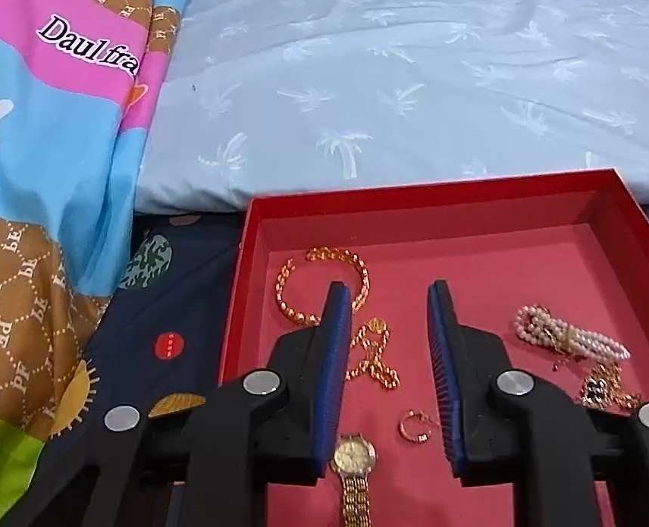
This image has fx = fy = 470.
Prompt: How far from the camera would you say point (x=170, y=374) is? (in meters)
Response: 0.265 m, roughly.

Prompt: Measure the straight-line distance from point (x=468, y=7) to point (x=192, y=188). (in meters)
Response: They're about 0.414 m apart.

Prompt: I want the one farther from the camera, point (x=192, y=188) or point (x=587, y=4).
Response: Point (x=587, y=4), by depth.

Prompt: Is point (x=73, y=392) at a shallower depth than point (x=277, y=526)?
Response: no

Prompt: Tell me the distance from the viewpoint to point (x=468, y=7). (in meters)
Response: Point (x=468, y=7) sits about 0.492 m away.

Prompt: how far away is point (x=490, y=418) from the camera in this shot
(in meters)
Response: About 0.075 m.

